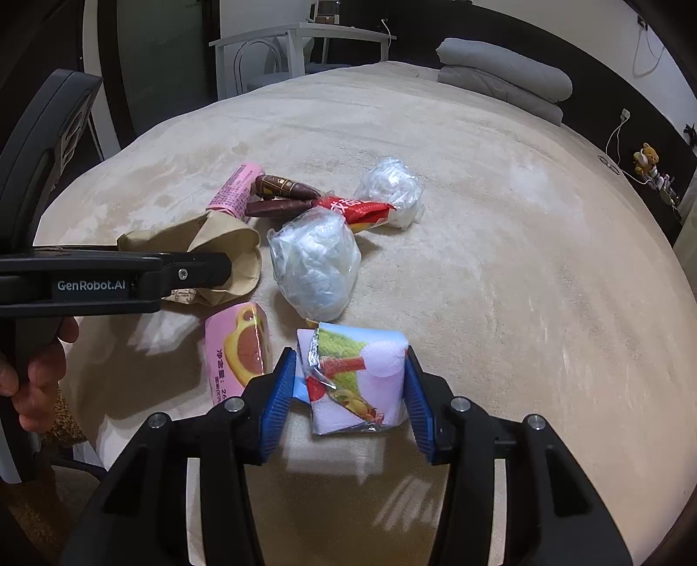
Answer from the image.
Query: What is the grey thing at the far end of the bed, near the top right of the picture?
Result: It looks like a stack of grey pillows or folded bedding.
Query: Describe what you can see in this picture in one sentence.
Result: A black gripper holds a colourful folded wrapper over a beige-covered bed, with crumpled plastic, brown paper and other wrappers nearby, while a second gripper reaches in from the left.
Query: Tell me which of the point at (299,90) and the point at (405,274) sits nearer to the lens.
Result: The point at (405,274).
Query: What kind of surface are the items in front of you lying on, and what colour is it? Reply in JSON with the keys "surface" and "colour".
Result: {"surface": "bed covered with a sheet", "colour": "beige"}
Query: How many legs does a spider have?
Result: A spider has eight legs.
Query: Does the colourful folded wrapper at (357,383) appear deeper in the image than the point at (227,169)? Yes or no?
Result: No.
